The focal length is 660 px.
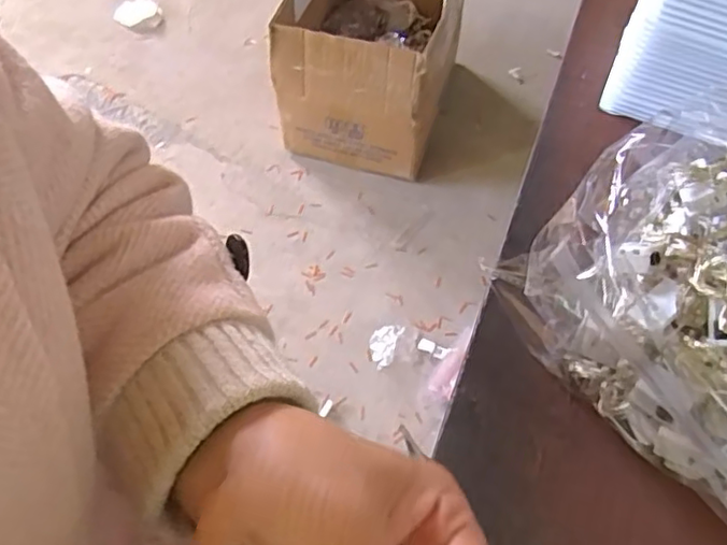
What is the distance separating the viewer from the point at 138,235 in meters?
0.316

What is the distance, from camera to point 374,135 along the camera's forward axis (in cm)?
119.9

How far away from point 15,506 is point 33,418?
26 millimetres

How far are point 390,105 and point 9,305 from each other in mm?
969

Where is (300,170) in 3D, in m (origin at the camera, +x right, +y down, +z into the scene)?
(-0.118, -0.209, 1.328)

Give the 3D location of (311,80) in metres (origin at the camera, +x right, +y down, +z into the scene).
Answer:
(-0.085, -0.336, 1.135)

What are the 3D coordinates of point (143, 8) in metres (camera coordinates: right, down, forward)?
(-0.492, -0.609, 1.524)

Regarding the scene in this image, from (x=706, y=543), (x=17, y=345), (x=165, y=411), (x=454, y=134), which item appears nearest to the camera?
(x=17, y=345)

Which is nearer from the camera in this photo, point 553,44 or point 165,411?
point 165,411

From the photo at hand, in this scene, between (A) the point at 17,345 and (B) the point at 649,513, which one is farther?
(B) the point at 649,513

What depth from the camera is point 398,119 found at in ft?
3.773

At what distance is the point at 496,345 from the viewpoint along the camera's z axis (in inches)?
14.26

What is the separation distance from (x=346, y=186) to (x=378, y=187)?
60mm

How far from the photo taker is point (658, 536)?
0.316 m

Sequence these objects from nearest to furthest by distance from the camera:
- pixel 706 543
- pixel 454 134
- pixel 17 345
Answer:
pixel 17 345 < pixel 706 543 < pixel 454 134

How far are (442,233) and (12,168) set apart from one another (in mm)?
1059

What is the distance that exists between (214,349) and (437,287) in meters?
0.945

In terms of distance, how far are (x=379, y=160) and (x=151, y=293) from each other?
0.992 meters

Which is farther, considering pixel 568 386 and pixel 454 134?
pixel 454 134

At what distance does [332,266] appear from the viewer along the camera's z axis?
1239 millimetres

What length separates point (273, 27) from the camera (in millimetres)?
1081

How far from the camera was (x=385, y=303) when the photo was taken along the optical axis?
1.194 meters

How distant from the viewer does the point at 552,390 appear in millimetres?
348
